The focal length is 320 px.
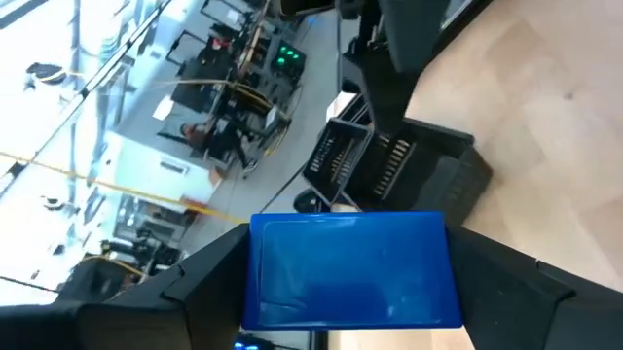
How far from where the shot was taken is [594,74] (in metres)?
0.236

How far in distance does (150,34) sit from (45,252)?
3.370 meters

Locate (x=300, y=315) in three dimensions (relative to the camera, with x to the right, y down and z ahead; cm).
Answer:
(-0.4, 3.9, 8.9)

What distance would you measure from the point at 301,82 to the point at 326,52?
2.152ft

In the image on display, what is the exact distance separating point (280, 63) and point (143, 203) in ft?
9.420

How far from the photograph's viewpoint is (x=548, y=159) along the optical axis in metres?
0.241

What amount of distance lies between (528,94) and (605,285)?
0.167 m

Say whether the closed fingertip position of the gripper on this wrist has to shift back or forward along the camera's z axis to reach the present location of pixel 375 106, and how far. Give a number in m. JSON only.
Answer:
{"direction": "forward", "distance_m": 0.085}

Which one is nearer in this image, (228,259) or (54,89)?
(228,259)

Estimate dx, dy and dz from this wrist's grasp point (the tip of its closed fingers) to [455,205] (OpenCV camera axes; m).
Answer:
(0.108, 0.004, 0.154)

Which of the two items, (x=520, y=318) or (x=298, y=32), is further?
(x=298, y=32)

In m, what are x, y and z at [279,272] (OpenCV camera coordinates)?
(-0.010, 0.027, 0.091)

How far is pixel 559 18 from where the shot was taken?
0.280 metres

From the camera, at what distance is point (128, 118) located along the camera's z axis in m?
4.678

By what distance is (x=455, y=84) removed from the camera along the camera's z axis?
0.368 metres

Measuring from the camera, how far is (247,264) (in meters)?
0.093

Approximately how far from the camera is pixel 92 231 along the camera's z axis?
4.246 m

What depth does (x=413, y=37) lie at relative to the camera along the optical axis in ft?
0.451

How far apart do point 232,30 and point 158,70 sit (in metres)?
1.291

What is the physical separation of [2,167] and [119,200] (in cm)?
132.3

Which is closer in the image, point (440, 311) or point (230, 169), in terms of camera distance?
point (440, 311)

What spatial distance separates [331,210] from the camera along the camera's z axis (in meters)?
0.511

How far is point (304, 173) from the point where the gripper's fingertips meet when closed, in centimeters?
41.7

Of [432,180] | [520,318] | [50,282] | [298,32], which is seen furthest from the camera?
[298,32]

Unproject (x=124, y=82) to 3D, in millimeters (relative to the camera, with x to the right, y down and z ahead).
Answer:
(-2821, -1427, 4638)

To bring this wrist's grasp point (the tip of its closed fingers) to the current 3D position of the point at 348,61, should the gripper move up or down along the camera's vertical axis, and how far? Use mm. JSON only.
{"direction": "up", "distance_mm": 103}

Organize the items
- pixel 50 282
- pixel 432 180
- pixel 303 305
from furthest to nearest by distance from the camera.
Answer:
1. pixel 50 282
2. pixel 432 180
3. pixel 303 305
